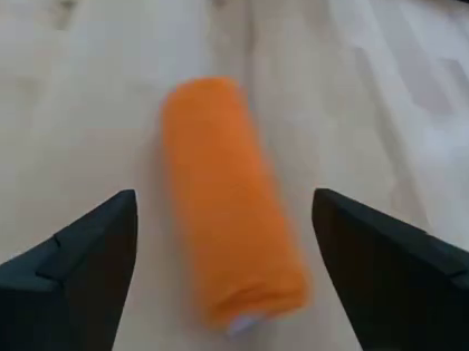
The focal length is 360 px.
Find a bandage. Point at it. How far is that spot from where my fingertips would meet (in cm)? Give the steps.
Where the fingertips would meet: at (227, 209), depth ≈ 10.9 cm
Bandage: at (230, 201), depth ≈ 14.2 cm
Ahead = object depth - fingertip depth = 14.2 - 10.9 = 3.3 cm
Right of the fingertips ≈ 0.4 cm
Down from the fingertips ≈ 0.2 cm
Distance = √(ahead² + right² + down²) = √(3.3² + 0.4² + 0.2²) = 3.3 cm
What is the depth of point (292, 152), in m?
0.219
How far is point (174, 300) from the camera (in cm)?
15.1
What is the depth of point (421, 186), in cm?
23.3
